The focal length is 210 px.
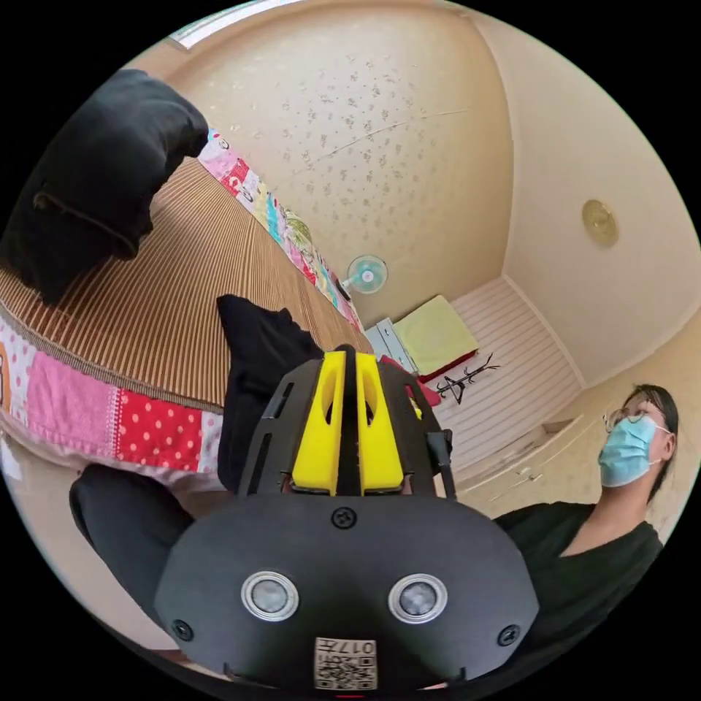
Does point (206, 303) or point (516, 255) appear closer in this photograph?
point (206, 303)

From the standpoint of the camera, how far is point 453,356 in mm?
2844

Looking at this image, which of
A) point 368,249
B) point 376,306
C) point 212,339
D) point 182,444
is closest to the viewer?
point 182,444

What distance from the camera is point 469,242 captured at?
250.5 cm

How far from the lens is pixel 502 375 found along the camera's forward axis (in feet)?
9.14

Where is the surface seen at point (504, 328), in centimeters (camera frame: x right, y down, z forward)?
(262.8, -48.8, 301.5)

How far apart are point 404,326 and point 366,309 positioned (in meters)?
0.72

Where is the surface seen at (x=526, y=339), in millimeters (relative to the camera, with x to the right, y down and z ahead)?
(2969, -295, 2823)

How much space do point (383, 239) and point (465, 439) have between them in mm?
2974

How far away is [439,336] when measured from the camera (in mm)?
2984

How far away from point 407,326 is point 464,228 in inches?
67.86

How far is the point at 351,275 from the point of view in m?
2.15

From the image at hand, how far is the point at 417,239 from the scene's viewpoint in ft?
7.43

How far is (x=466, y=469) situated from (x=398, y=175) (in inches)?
150.35

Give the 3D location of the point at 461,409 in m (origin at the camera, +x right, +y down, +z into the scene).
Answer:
(1.637, 0.797, 2.836)

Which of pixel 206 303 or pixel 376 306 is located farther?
pixel 376 306

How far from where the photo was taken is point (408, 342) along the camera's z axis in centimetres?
311.8

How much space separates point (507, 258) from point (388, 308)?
262.9 centimetres

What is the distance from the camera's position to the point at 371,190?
5.325ft

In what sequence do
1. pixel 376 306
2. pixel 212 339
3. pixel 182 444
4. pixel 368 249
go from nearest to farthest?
pixel 182 444, pixel 212 339, pixel 368 249, pixel 376 306

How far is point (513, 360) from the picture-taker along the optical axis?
280.0cm

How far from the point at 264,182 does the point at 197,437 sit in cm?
197.6

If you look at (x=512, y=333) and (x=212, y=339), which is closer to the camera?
(x=212, y=339)
